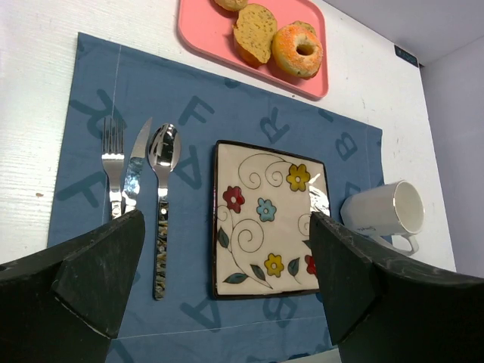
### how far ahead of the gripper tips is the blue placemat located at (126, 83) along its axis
about 25.9 cm

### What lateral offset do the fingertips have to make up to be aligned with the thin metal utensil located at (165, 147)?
left: 8.5 cm

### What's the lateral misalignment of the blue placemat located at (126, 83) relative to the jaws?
left: 13.8 cm

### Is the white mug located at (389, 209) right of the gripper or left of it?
right

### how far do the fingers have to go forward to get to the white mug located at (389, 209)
about 17.0 cm

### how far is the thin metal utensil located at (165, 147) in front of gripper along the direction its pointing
about 18.8 cm

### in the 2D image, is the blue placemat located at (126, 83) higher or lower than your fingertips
higher

